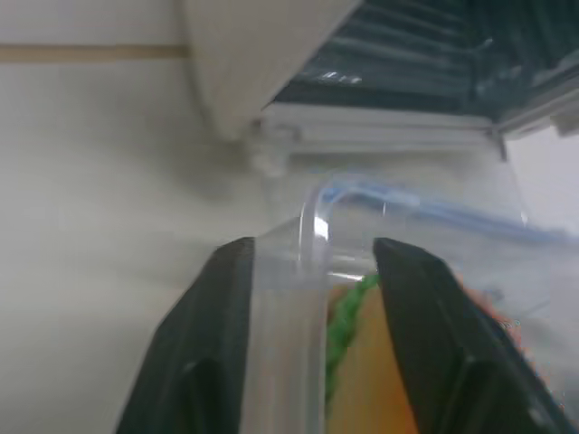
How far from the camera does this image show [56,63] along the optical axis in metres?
0.162

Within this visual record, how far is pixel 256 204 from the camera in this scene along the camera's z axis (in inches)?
7.28

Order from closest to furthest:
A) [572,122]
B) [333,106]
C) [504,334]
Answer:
[504,334] → [333,106] → [572,122]

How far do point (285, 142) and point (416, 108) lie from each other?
0.097m

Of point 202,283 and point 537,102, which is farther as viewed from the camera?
point 537,102

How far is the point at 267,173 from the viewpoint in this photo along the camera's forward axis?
7.50 inches

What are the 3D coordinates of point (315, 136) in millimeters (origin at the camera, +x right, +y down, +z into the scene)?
(13, -40, 177)

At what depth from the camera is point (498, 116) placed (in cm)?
26.6

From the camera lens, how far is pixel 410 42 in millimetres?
236

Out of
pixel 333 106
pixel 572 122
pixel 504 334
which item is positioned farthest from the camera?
pixel 572 122

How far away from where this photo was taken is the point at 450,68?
0.825 feet

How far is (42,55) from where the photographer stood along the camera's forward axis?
0.528 ft

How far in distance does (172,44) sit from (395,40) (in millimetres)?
140

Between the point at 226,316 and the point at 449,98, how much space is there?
24.0 cm

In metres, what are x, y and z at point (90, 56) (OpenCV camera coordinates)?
(-0.096, -0.078, 0.170)

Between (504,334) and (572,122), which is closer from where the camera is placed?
(504,334)

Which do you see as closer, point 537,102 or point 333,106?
point 333,106

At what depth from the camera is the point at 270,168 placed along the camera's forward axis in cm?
19.2

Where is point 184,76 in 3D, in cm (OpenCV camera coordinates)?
(-5.5, -7.4, 18.5)

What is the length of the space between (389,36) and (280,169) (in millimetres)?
119

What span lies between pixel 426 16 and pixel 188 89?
0.179 meters

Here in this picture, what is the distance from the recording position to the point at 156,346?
0.216ft

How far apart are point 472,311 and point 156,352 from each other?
5.9cm
